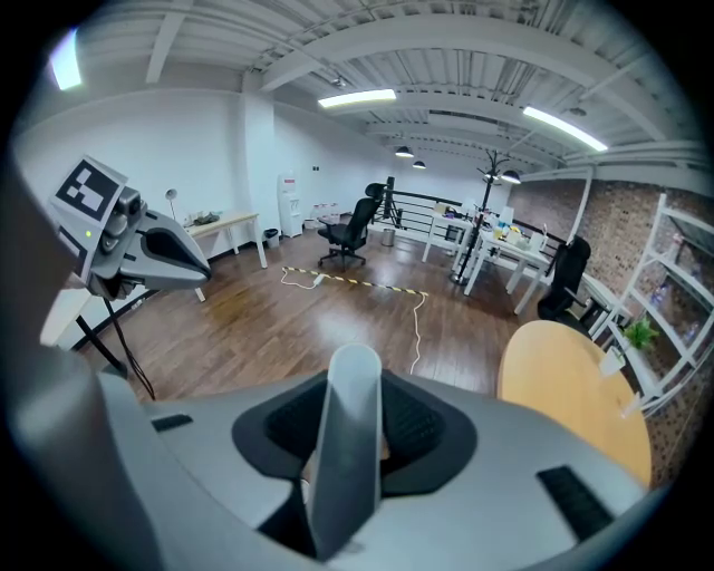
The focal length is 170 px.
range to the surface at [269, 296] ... 166.6 cm.
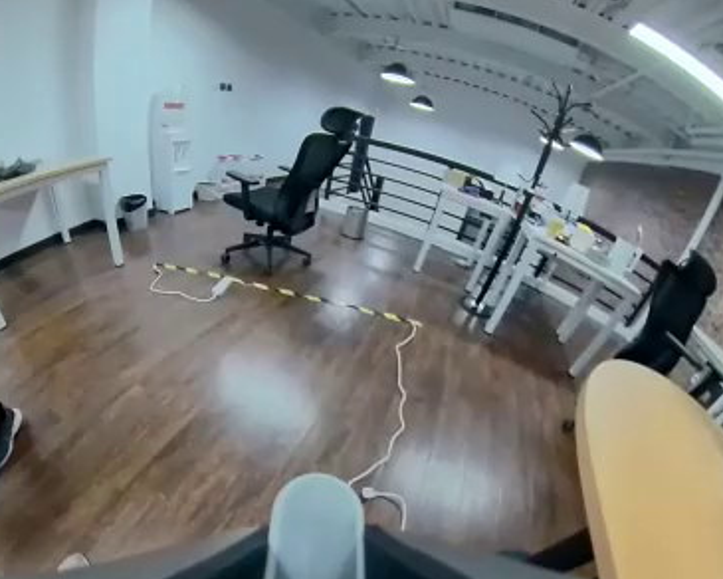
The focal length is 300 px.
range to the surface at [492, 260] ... 320.7 cm.
